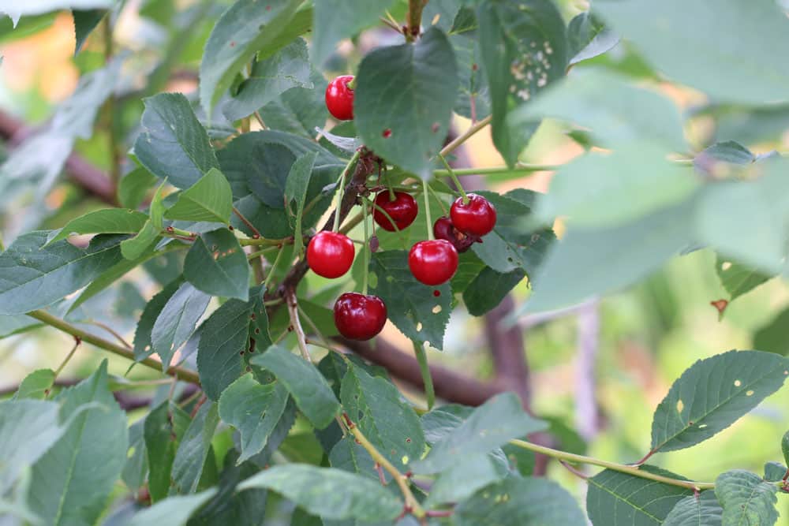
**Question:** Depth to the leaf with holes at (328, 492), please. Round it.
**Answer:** 37 centimetres

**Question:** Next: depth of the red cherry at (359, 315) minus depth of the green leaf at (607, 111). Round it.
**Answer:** 18 centimetres

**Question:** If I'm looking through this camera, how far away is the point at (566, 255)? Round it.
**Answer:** 31 centimetres

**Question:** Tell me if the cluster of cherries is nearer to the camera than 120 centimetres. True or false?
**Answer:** True

